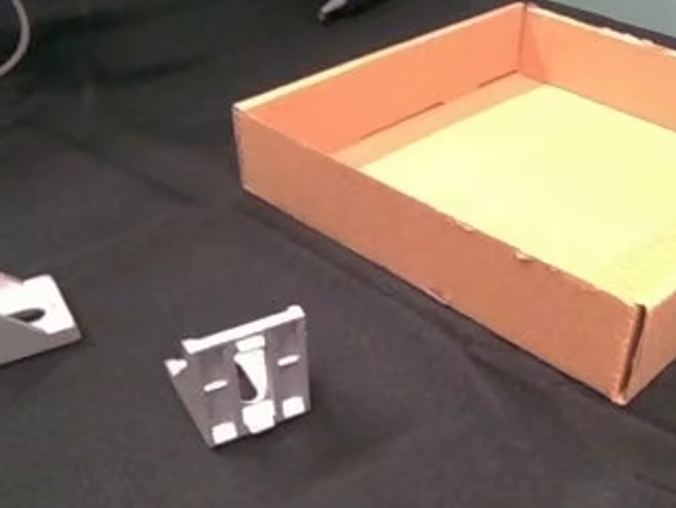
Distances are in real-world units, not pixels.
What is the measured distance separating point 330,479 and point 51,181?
0.220 meters

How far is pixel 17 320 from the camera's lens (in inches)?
10.82

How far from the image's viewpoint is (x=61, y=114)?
44.5 centimetres

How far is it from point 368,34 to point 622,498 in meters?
0.382

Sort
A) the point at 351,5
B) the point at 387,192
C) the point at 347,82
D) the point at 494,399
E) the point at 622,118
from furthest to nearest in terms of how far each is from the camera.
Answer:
the point at 351,5
the point at 622,118
the point at 347,82
the point at 387,192
the point at 494,399

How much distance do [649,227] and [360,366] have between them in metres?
0.151

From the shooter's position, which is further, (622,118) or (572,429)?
(622,118)

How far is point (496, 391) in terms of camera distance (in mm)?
266

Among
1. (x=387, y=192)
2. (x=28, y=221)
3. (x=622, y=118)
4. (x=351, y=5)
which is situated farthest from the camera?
(x=351, y=5)

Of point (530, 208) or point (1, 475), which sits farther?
point (530, 208)

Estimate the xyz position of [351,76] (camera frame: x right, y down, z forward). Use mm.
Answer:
(7, -83, 395)

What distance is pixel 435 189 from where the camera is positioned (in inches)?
14.72

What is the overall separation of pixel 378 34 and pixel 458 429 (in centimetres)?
34.8

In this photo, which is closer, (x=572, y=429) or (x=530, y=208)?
(x=572, y=429)

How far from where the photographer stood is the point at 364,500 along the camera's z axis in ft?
0.756

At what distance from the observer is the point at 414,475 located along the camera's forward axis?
0.238 meters

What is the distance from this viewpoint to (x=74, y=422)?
259 mm

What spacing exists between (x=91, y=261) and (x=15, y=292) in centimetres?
3.8

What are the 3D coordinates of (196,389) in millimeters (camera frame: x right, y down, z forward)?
(-39, 38, 234)

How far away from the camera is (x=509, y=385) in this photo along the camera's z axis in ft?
0.881

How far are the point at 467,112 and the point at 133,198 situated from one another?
0.179 metres

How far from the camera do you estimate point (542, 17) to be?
0.456 metres

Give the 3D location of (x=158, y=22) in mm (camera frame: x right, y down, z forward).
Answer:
(-116, -151, 559)
